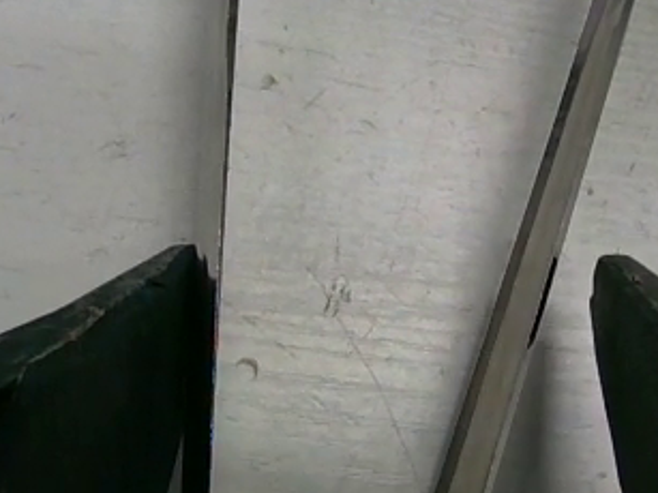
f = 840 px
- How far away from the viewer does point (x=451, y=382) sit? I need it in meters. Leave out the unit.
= 0.16
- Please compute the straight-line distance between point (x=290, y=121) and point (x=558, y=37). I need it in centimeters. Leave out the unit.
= 6
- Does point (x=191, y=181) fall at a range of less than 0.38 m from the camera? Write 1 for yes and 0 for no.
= 1
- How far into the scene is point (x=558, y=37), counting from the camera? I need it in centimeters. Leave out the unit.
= 18
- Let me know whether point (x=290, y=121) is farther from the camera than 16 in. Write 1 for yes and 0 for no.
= 0
